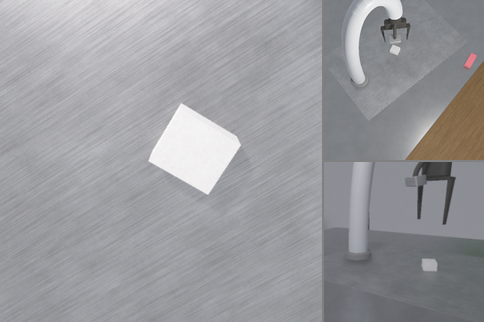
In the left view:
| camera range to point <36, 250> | 27.6 centimetres |
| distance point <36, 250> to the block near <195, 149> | 14.8 centimetres |
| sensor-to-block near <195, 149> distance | 21.6 centimetres |
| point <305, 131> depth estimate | 22.9 centimetres |
